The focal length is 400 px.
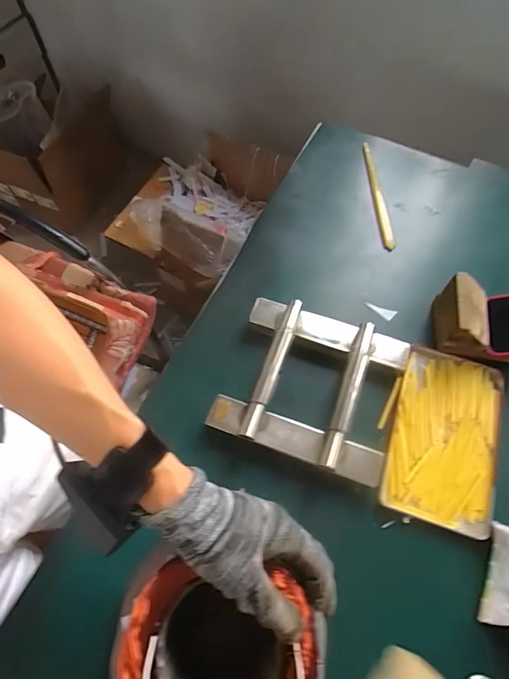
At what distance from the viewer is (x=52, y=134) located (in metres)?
1.20

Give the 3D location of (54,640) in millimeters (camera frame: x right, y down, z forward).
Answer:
(-219, 330, 442)

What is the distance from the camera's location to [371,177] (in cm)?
64.0

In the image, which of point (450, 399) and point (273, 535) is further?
point (450, 399)

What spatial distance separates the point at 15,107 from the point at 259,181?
0.74 metres

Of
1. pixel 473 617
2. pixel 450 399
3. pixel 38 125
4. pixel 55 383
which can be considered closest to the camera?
pixel 55 383

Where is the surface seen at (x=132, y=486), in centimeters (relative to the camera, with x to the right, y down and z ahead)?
(-7.9, 9.5, 26.1)

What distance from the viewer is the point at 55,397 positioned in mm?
260

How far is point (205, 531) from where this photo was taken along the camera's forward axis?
266 mm

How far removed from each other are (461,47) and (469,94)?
0.16 meters

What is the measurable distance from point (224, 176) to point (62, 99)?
2.322 ft

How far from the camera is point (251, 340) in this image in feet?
1.72

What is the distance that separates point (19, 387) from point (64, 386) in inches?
1.16

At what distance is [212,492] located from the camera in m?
0.29

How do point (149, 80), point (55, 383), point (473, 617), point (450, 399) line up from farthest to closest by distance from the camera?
point (149, 80), point (450, 399), point (473, 617), point (55, 383)

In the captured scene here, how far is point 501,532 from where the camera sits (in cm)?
41.4

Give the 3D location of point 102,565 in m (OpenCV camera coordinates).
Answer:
(-0.185, 0.274, 0.491)

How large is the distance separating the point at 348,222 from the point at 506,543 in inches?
17.30

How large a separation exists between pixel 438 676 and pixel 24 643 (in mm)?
445

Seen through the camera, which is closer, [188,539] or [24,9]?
[188,539]

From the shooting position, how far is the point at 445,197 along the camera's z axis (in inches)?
24.69

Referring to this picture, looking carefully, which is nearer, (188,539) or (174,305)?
(188,539)

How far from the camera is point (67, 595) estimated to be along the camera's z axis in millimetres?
470
